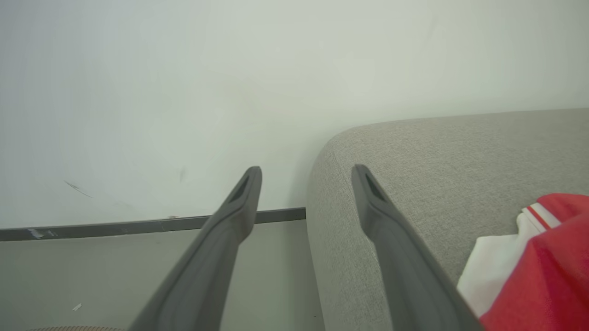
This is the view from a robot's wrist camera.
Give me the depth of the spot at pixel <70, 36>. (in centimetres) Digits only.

33.0

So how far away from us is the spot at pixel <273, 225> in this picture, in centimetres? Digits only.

62.3

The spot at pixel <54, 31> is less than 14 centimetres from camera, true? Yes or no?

No.

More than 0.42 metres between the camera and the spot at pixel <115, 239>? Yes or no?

Yes.

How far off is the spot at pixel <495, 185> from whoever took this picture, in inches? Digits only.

8.5

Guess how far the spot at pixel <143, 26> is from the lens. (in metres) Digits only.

0.334

